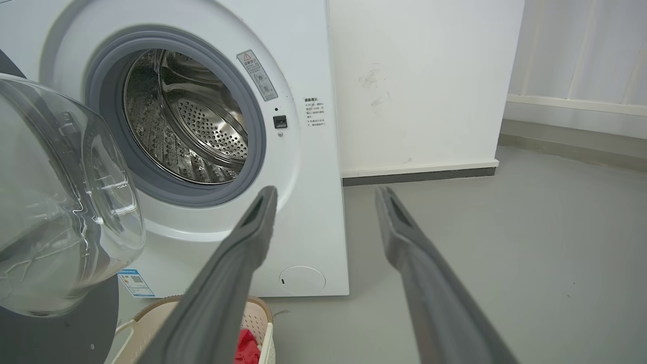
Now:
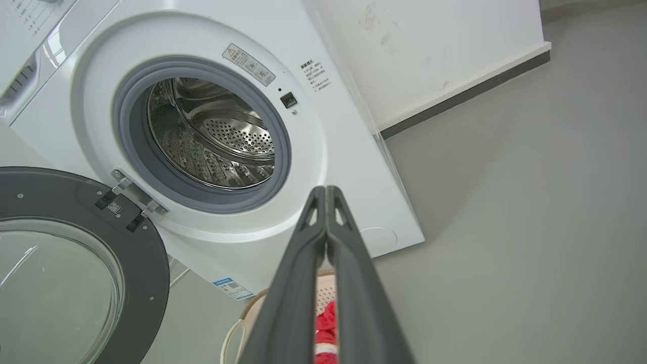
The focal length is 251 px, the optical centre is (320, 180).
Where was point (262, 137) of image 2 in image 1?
[232, 139]
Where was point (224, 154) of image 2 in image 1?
[185, 139]
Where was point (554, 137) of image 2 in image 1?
[478, 239]
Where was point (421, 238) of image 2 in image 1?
[346, 292]
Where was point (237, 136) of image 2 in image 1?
[206, 128]
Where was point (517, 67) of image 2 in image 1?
[467, 171]
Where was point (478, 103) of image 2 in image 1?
[429, 187]
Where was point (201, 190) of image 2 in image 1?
[146, 166]
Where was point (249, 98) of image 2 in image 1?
[244, 104]
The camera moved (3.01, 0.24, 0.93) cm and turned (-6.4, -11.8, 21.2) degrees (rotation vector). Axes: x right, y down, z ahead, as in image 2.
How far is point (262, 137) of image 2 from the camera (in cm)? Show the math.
Match in image 1: (232, 139)
Lens distortion: small
With the camera's turn undone = (232, 139) rotated by (6.4, 11.8, -21.2) degrees = (271, 138)
Disparity in x = 271 - 262 = 9 px, too small to triangulate
Depth ~ 89.0 cm
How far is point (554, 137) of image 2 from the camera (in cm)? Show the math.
Match in image 1: (478, 239)
Lens distortion: too large to triangulate
Depth ~ 66.4 cm
